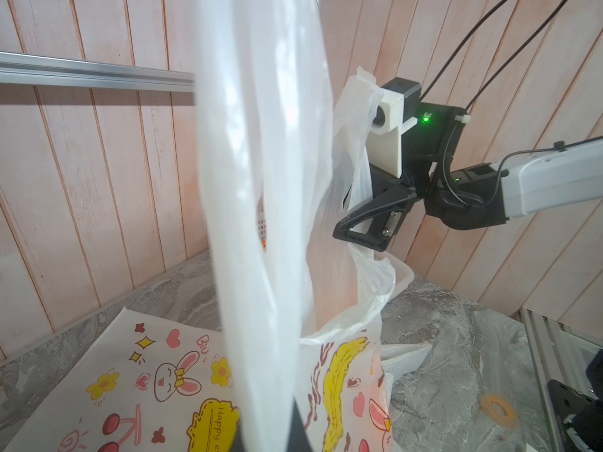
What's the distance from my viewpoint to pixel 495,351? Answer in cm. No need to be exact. 56 cm.
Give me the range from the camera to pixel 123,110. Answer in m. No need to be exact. 0.40 m.
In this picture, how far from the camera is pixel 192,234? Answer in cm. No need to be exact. 61 cm.
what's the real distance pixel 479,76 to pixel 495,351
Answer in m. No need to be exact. 0.55 m.
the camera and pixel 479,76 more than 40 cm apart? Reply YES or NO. YES.
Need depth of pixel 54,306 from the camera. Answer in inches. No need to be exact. 15 in.
